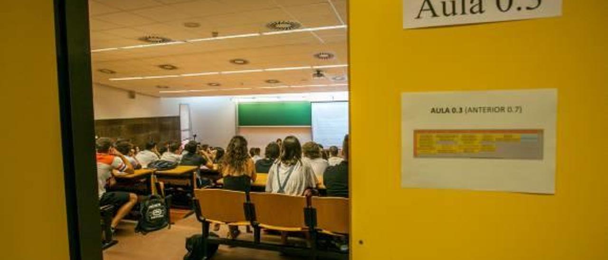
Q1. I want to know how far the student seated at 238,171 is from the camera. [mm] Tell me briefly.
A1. Relative to the camera, the student seated at 238,171 sits at a depth of 4814 millimetres.

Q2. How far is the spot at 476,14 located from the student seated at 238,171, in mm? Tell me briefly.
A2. The 3D distance between the spot at 476,14 and the student seated at 238,171 comes to 3500 millimetres.

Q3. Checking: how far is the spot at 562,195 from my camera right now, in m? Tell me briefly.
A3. The spot at 562,195 is at a depth of 1.744 metres.

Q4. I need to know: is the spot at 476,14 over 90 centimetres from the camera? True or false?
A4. True.

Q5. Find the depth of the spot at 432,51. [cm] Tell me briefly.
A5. The distance from the camera to the spot at 432,51 is 178.2 centimetres.

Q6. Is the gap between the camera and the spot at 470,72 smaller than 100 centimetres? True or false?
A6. False.

